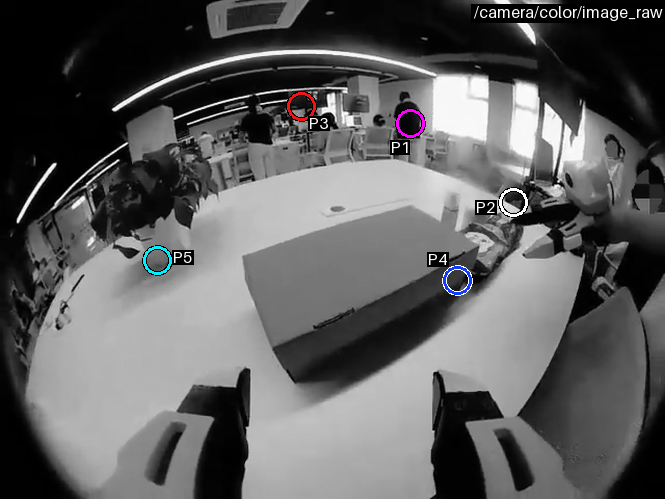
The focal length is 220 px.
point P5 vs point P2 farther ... point P2
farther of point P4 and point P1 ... point P1
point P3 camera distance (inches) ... 95.3
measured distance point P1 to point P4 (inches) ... 137.3
